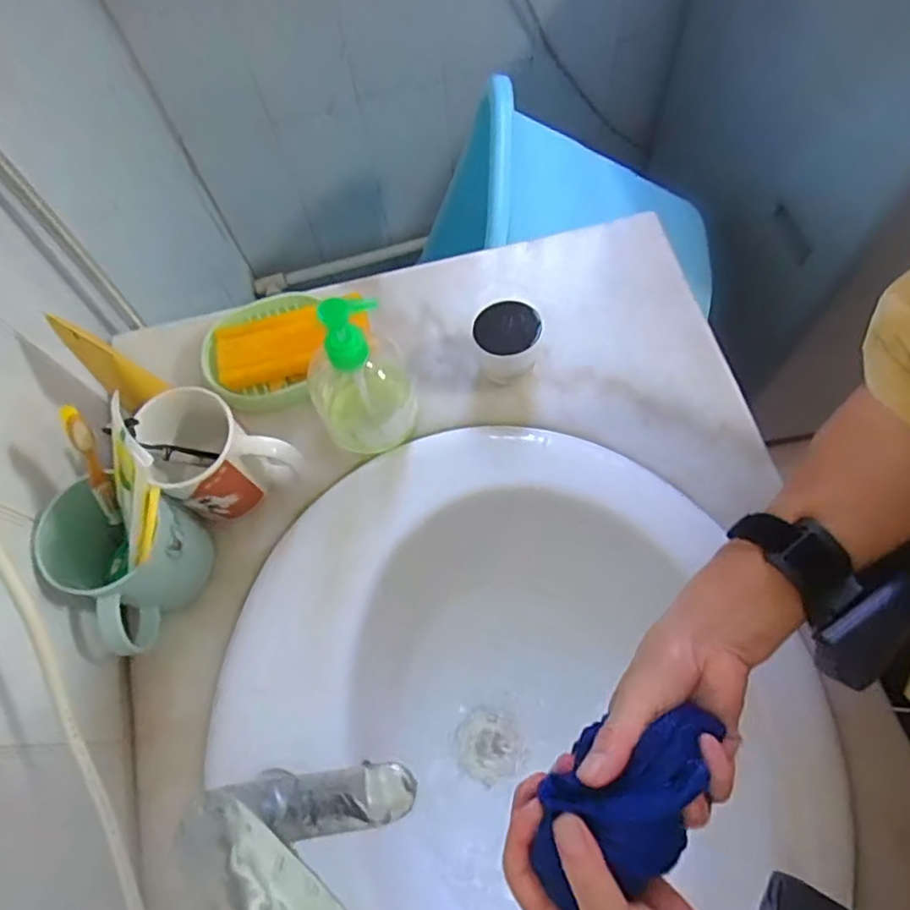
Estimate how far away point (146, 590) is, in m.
0.443
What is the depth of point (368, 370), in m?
0.467
